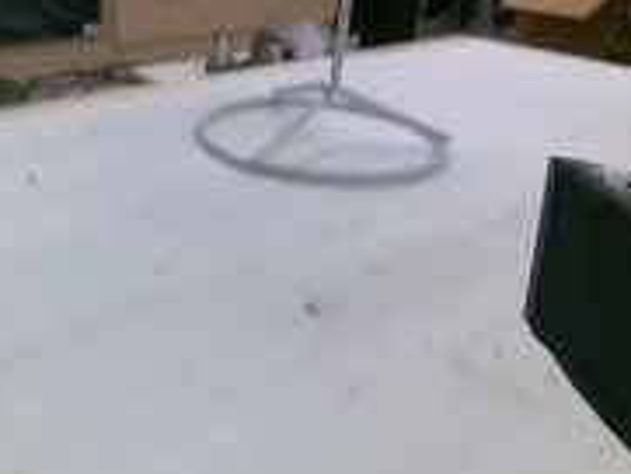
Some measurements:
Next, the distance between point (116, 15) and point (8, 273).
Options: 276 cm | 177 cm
276 cm
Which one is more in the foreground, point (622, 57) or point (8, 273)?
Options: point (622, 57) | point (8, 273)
point (8, 273)
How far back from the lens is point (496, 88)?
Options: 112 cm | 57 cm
57 cm
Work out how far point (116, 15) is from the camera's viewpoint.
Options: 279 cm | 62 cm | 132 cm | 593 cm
279 cm
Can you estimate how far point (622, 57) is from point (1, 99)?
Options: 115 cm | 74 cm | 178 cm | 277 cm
178 cm
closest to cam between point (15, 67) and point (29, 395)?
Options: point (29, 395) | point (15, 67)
point (29, 395)
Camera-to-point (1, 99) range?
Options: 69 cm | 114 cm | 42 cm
114 cm
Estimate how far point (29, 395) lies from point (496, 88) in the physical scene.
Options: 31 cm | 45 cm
45 cm
